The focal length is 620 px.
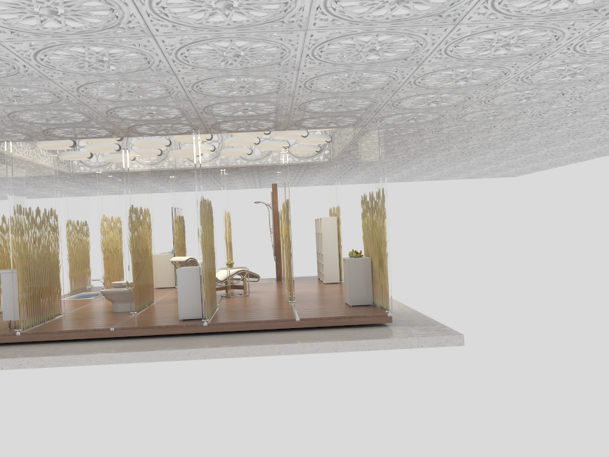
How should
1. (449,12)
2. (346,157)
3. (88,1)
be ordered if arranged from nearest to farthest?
(88,1), (449,12), (346,157)

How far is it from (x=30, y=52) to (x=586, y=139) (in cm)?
1127

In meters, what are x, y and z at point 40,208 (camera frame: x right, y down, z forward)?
(-3.92, -0.30, 9.07)

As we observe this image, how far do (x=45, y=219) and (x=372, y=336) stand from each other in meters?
5.24

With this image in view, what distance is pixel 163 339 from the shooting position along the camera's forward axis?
317 inches

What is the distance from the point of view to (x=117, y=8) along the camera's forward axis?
432 cm

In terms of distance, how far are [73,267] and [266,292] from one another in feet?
16.8

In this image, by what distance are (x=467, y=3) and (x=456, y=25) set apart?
1.70 ft

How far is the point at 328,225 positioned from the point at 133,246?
5.22 m

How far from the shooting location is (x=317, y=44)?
17.8 feet

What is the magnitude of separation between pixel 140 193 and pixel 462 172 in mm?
11934

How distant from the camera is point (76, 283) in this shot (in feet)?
47.8

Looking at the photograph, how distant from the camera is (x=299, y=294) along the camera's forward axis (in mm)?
11606

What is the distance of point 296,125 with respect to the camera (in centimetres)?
941

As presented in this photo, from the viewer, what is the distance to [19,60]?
212 inches

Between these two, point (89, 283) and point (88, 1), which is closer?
point (88, 1)

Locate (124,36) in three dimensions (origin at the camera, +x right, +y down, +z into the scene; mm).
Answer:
(-1439, -1536, 4933)

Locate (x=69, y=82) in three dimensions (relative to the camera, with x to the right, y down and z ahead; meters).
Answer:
(-2.39, -1.48, 6.24)

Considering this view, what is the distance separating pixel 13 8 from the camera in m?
4.21

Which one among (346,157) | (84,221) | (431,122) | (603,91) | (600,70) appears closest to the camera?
(600,70)

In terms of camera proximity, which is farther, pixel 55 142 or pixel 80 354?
pixel 55 142

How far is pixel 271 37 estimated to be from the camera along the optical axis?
5.16 m
